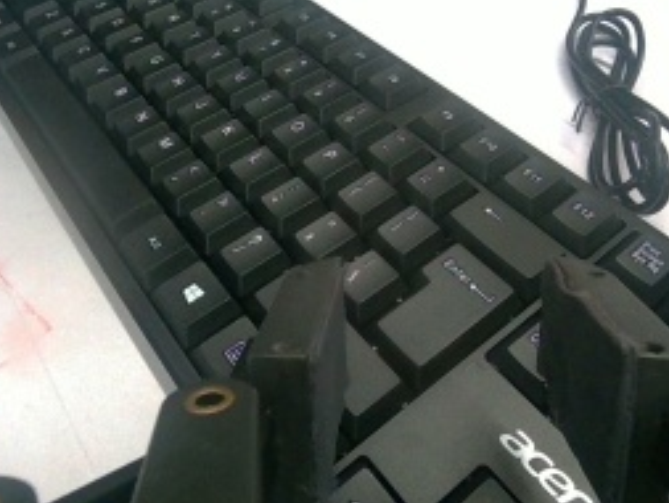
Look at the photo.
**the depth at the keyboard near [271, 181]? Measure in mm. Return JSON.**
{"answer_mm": 182}

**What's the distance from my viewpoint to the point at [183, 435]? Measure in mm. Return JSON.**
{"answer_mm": 65}

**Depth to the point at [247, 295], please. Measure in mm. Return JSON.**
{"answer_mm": 158}

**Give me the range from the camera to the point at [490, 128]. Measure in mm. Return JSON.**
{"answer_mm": 186}

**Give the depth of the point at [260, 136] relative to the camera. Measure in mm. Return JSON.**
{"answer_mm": 199}

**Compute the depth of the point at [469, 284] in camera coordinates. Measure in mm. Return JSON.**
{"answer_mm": 147}

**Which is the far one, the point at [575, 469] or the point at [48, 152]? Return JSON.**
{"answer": "point at [48, 152]"}

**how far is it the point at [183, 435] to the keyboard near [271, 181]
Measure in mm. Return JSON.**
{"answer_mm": 124}

